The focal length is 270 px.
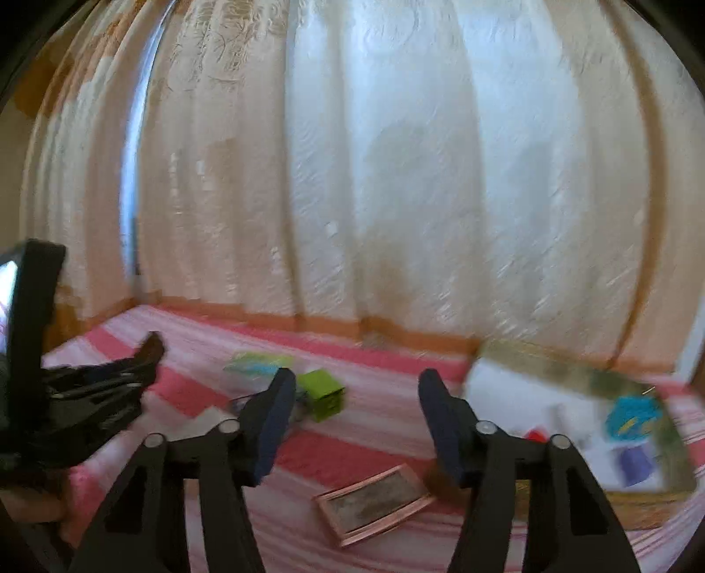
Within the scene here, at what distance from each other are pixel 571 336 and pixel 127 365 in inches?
20.24

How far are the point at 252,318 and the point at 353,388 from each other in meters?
0.209

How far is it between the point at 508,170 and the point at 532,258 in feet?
0.367

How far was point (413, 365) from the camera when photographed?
33.9 cm

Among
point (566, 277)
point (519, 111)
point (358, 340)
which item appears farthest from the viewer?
point (358, 340)

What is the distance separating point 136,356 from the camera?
174 millimetres

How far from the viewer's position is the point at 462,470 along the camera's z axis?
6.2 centimetres

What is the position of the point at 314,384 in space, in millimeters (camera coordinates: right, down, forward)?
(-39, 76, 246)

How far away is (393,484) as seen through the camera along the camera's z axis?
6.29 inches

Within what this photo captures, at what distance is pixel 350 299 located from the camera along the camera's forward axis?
34.6 cm

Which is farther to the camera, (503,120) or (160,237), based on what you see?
(160,237)

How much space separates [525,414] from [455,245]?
0.673 feet

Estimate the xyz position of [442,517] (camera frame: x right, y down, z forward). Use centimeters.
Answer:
(6.3, 15.4, 14.2)

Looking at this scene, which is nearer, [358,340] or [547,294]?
[547,294]

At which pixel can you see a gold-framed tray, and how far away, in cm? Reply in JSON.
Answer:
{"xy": [568, 375], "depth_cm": 25.4}

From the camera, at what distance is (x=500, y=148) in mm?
249

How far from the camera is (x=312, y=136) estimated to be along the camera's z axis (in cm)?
26.6

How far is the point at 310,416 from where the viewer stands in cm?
24.3
